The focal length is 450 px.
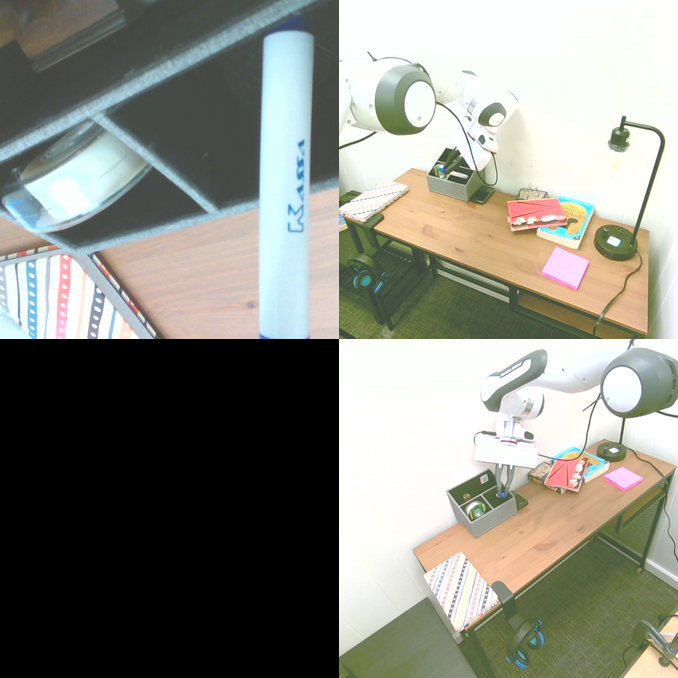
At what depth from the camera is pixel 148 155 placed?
15.9 cm

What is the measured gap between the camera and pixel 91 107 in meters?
0.143

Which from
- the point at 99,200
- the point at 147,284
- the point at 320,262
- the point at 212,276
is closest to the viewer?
the point at 99,200

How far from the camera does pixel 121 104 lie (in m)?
0.144

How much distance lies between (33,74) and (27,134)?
8.3 centimetres

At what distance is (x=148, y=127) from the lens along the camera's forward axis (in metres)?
0.162

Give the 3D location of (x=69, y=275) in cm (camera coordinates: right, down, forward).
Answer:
(-7.7, 8.2, 35.2)

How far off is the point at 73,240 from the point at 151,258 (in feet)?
0.362

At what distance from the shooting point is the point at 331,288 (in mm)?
295

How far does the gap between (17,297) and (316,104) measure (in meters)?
0.308

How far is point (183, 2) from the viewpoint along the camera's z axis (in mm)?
210

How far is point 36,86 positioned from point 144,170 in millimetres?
83

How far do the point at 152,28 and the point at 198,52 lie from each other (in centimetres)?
10.3

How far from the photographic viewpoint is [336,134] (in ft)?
0.602

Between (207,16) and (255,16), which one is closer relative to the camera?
(255,16)

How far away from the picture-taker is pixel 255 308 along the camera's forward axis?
0.331 metres

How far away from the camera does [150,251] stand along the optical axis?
332mm

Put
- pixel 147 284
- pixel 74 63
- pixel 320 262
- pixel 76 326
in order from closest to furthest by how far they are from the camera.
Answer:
pixel 74 63 → pixel 320 262 → pixel 147 284 → pixel 76 326

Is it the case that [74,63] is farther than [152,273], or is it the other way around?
[152,273]

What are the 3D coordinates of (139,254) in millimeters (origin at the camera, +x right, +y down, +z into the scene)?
(-22, 63, 338)

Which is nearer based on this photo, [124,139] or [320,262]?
[124,139]

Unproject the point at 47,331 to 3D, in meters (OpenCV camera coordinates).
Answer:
(-0.111, 0.148, 0.420)
